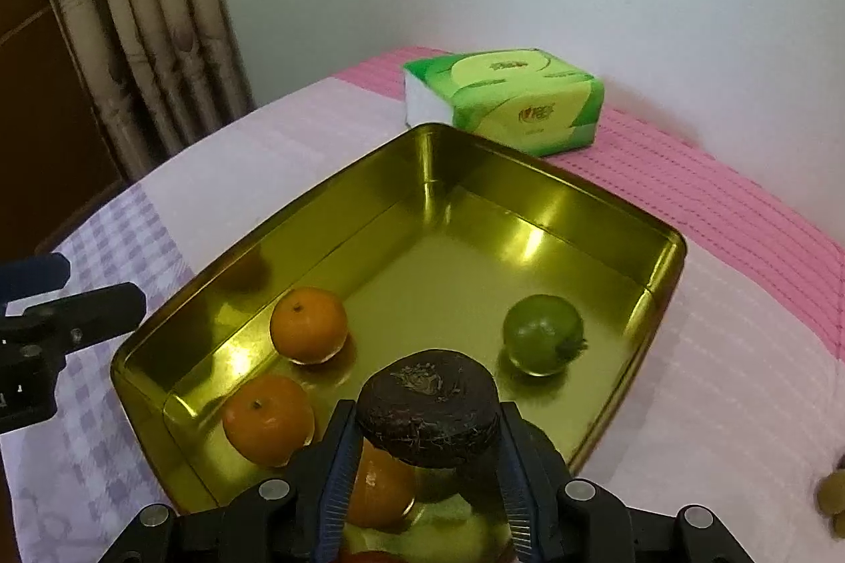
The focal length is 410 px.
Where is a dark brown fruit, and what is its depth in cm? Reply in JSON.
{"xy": [431, 408], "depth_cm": 10.3}
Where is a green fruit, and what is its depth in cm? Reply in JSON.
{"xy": [543, 327], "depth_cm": 17.0}
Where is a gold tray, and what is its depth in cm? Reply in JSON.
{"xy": [439, 227], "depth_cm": 25.0}
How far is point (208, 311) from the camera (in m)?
0.189
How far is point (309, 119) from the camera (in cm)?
36.2
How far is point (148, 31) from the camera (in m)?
0.644
